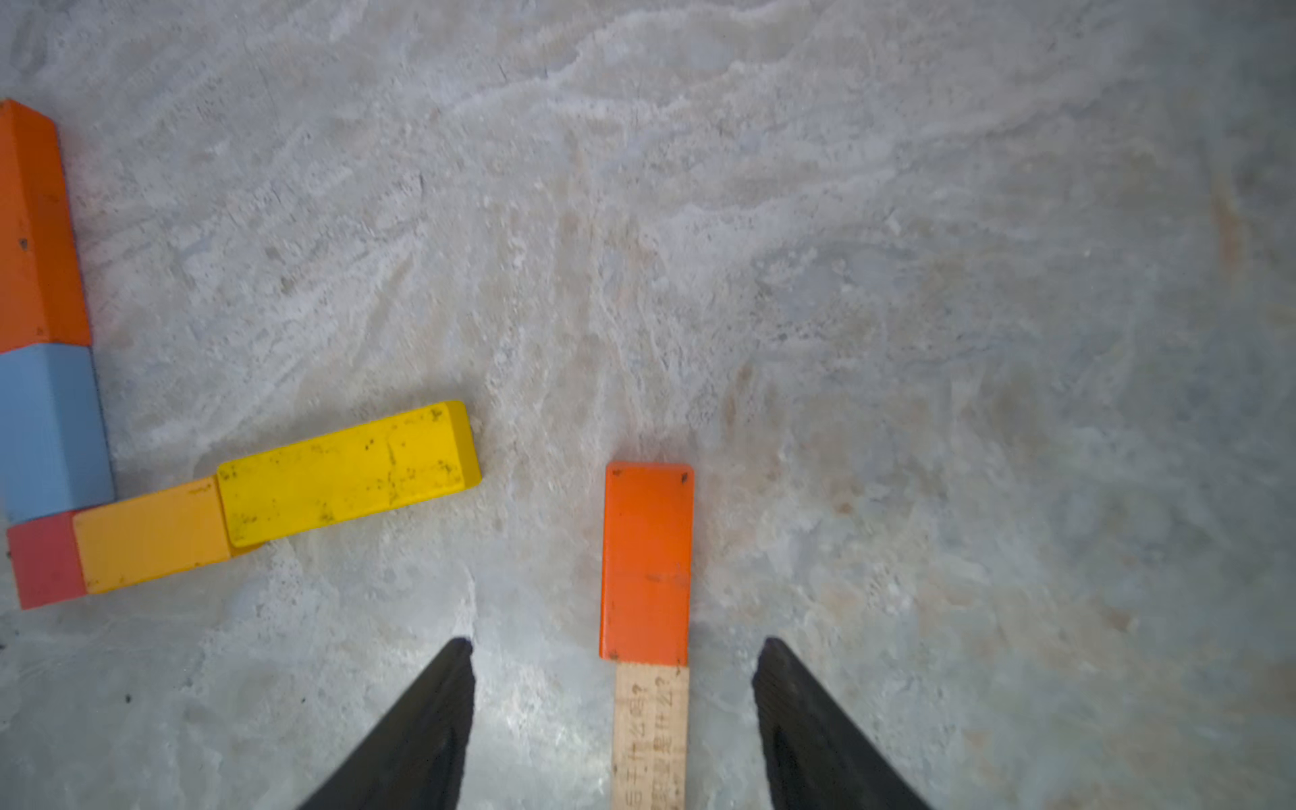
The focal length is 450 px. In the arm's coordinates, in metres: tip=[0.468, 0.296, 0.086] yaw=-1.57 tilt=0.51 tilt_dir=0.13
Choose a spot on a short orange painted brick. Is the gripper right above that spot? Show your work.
Short orange painted brick: pixel (646, 561)
Spot straight below the gripper: (633, 576)
Error right in the image ~ 0.004 m
Error up in the image ~ 0.005 m
Image right, in the arm's axes = (cos(yaw), sin(yaw)) = (cos(-1.57), sin(-1.57)) = (0.001, -1.000)
Image up, in the arm's axes = (-sin(yaw), cos(yaw)) = (1.000, 0.001)
Move = error right * image right + error up * image up = 0.004 * (0.001, -1.000) + 0.005 * (1.000, 0.001) = (0.005, -0.004) m
New position = tip + move = (0.468, 0.296) + (0.005, -0.004) = (0.473, 0.292) m
Distance to move = sqrt(0.005**2 + (-0.004)**2) = 0.006 m
Lined up (within 0.02 m)? 0.006 < 0.02, so yes
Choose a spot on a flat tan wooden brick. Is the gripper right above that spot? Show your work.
Flat tan wooden brick: pixel (649, 737)
Spot straight below the gripper: (633, 576)
Error right in the image ~ 0.006 m
Error up in the image ~ -0.049 m
Image right, in the arm's axes = (cos(yaw), sin(yaw)) = (cos(-1.57), sin(-1.57)) = (0.001, -1.000)
Image up, in the arm's axes = (-sin(yaw), cos(yaw)) = (1.000, 0.001)
Move = error right * image right + error up * image up = 0.006 * (0.001, -1.000) + (-0.049) * (1.000, 0.001) = (-0.049, -0.006) m
New position = tip + move = (0.468, 0.296) + (-0.049, -0.006) = (0.419, 0.290) m
Distance to move = sqrt((-0.049)**2 + (-0.006)**2) = 0.049 m
Lined up (within 0.02 m)? 0.049 >= 0.02, so no
